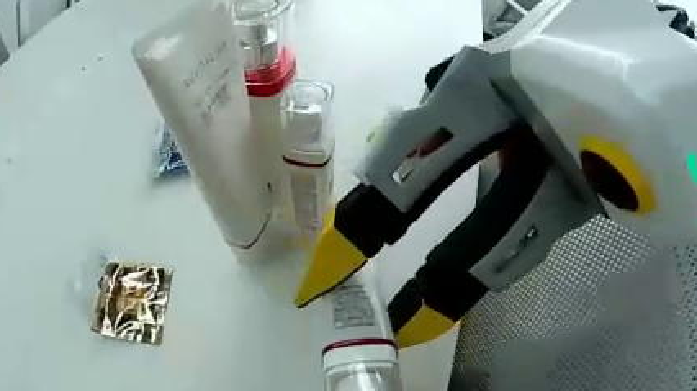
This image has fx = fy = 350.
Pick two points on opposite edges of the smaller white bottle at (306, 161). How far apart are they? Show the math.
True size ~ 2.8 cm
Endpoints: (283, 162), (330, 161)
Apparent size = sqrt((330 - 283)**2 + (162 - 161)**2) = 47 px
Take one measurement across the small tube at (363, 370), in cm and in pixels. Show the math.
True size ~ 2.6 cm
Endpoints: (325, 373), (398, 368)
Apparent size = sqrt((398 - 325)**2 + (373 - 368)**2) = 73 px
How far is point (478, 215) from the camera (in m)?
0.143
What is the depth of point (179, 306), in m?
0.226
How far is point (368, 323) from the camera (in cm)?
13.3
